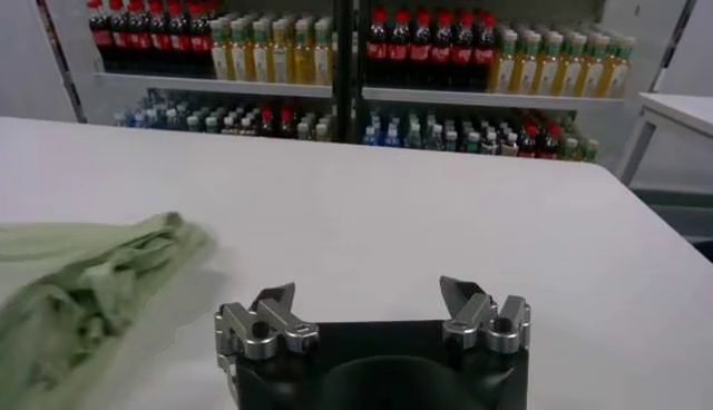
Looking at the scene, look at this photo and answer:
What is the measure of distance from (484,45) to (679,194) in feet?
6.06

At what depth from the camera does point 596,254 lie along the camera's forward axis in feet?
1.31

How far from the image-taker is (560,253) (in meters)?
0.40

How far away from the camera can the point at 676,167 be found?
2.10 meters

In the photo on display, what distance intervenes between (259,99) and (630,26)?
1.41m

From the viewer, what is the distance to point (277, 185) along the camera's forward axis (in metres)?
0.50

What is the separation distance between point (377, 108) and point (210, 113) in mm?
686

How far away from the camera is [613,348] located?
0.965 ft

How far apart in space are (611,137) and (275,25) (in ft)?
4.22

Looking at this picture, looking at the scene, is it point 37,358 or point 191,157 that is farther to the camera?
point 191,157

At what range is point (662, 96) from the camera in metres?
1.06

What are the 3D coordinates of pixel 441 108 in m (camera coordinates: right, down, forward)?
(0.337, -0.406, 1.512)

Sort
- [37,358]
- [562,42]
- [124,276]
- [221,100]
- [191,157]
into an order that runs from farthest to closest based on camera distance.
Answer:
[221,100], [562,42], [191,157], [124,276], [37,358]

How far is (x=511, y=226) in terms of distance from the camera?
43.9cm

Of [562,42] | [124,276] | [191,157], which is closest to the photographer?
[124,276]

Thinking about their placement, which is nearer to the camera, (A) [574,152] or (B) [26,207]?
(B) [26,207]

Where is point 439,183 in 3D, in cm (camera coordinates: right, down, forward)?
(11.4, -3.3, 52.5)

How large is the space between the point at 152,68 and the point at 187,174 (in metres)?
1.06

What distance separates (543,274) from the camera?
0.37 metres

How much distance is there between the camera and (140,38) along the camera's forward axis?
1258 mm

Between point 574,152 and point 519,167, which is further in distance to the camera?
point 574,152

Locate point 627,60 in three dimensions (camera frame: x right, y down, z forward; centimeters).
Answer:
(88.1, -48.0, 119.1)

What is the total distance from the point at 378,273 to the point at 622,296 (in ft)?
0.77
